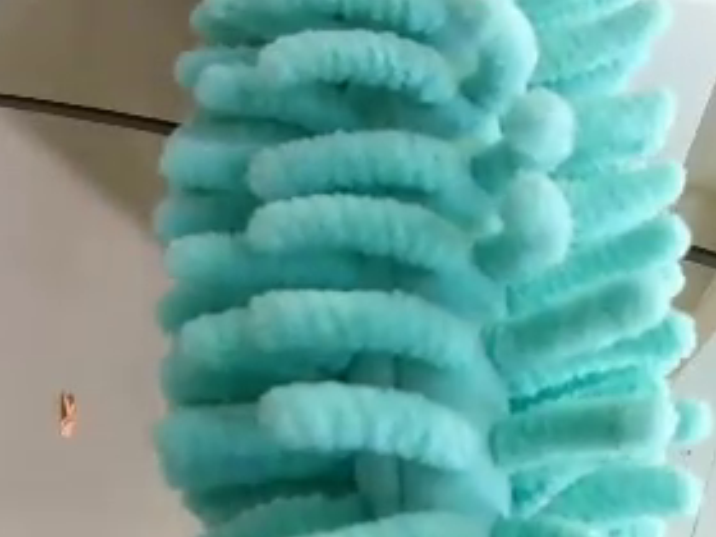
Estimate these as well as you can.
Estimate, in the real 3D scene, the distance from the spot at pixel (272, 517) to the duster at (395, 297). Measure in cm. Number only. -> 2.9
Report the depth value at the spot at pixel (349, 34). Measure in cm. Number only. -> 11.1
How far into the scene is the duster at (395, 297), counting from the camera? Measure in cm. Number only. -> 10.5
